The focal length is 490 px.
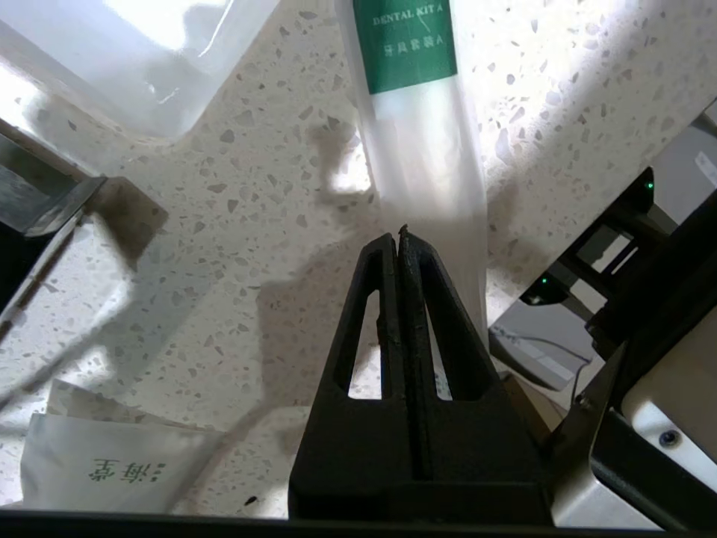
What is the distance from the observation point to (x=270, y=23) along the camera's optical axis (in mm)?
136

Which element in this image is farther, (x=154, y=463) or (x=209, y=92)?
(x=154, y=463)

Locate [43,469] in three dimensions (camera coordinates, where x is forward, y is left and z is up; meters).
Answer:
(0.161, 0.106, -0.067)

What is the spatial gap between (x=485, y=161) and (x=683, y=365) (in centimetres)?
17.9

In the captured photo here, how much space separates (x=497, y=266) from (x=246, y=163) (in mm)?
97

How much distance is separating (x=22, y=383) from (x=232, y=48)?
13.9 cm

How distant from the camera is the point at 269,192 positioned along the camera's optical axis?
15.7cm

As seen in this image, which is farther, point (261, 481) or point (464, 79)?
point (261, 481)

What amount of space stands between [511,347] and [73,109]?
0.973 metres

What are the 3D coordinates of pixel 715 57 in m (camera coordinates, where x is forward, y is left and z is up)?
(0.159, -0.116, 0.069)

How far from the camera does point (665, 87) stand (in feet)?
0.527

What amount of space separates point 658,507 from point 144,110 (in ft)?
1.016

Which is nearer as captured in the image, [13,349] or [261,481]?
[13,349]

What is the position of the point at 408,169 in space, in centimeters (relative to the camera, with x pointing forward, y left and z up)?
(14.5, -1.5, 2.9)

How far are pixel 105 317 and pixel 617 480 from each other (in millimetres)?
271

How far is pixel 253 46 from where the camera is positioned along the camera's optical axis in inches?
5.44

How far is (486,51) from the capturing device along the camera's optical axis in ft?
0.489

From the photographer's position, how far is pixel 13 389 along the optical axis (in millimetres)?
175

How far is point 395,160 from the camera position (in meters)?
0.145

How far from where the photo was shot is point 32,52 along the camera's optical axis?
135 mm

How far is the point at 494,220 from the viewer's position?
0.567ft
